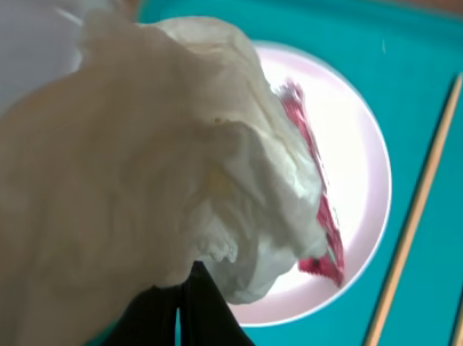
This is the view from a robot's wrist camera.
> How far do I need to slide sideways to line up with the small white plate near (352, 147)? In centimeters, please.
12.1 to the right
> In the wrist camera's image, what's the vertical gap between the teal tray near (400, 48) and the gripper's pointing direction? In centimeters, please.
1.4 up
> How far left or right should I steer the arm to line up with the teal tray? In centimeters, please.
16.3 to the right
> How far forward along the approach axis does the small white plate sit relative to the gripper's fingertips? In centimeters, please. Digits only.
16.0
